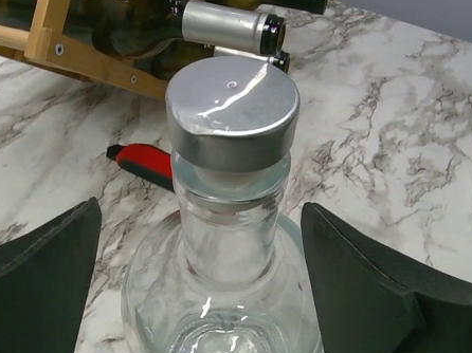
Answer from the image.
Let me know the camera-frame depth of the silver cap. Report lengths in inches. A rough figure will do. 4
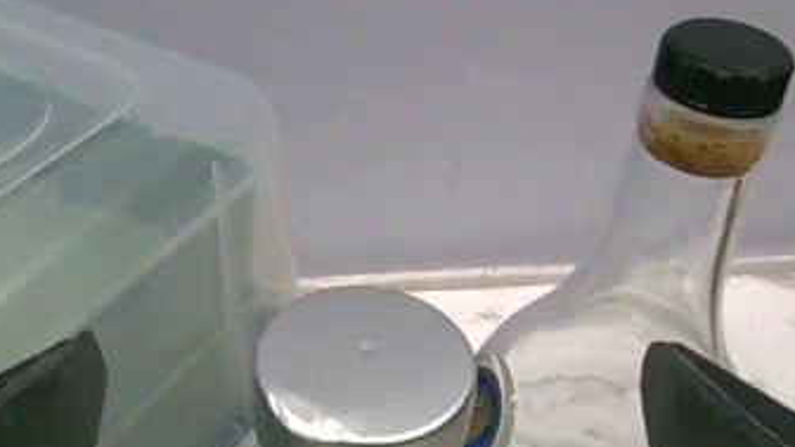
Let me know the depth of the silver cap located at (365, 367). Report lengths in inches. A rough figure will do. 5
